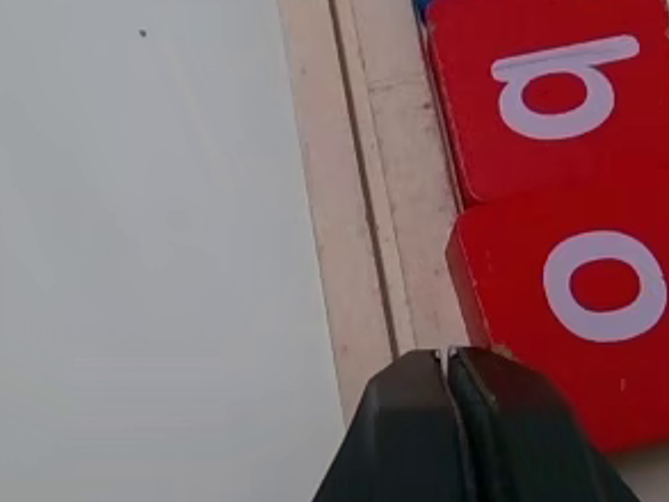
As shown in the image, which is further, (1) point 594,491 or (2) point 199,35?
(2) point 199,35

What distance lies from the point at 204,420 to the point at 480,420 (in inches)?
2.31

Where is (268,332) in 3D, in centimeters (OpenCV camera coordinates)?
(-0.9, 1.1, 12.6)

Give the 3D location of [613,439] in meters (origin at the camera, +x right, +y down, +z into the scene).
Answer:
(0.029, 0.020, 0.093)

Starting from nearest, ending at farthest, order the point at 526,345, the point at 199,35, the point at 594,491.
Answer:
the point at 594,491
the point at 526,345
the point at 199,35

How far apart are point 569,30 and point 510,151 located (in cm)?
1.9

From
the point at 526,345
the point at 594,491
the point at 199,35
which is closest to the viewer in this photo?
the point at 594,491

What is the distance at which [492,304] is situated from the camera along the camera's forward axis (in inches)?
4.01

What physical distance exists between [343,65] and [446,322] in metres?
0.041

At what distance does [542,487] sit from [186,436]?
0.221ft

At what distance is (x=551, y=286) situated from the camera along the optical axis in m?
0.104

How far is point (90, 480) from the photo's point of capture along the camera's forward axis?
0.123 metres

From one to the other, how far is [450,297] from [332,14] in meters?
0.047

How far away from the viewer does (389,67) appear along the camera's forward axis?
0.127m

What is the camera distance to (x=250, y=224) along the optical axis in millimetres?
132

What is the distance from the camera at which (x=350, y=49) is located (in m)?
0.129

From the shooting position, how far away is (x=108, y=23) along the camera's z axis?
0.484ft

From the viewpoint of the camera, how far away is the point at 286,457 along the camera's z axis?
0.120 meters

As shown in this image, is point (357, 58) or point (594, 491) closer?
point (594, 491)

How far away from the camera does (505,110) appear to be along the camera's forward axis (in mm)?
115

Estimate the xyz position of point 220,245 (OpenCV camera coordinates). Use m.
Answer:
(-0.017, -0.001, 0.132)
